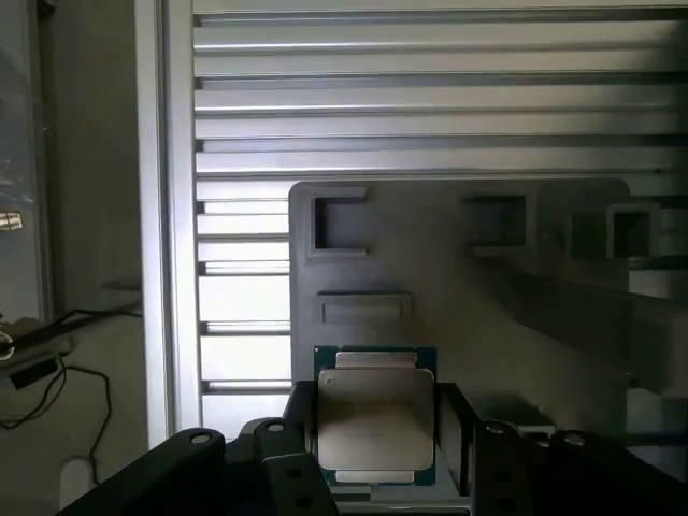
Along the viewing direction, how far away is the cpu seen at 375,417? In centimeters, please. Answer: 13.7 cm.
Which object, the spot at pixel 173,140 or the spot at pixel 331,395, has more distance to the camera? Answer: The spot at pixel 173,140.
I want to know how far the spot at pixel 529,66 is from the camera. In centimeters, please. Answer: 26.5 cm.
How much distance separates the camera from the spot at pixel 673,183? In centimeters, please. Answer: 26.9 cm.
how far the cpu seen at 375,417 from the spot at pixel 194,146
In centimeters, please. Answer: 21.1 cm.
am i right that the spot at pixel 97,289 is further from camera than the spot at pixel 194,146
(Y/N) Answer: Y.
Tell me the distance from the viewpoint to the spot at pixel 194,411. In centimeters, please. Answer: 27.6 cm.
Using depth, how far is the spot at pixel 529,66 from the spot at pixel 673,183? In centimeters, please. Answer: 12.0 cm.
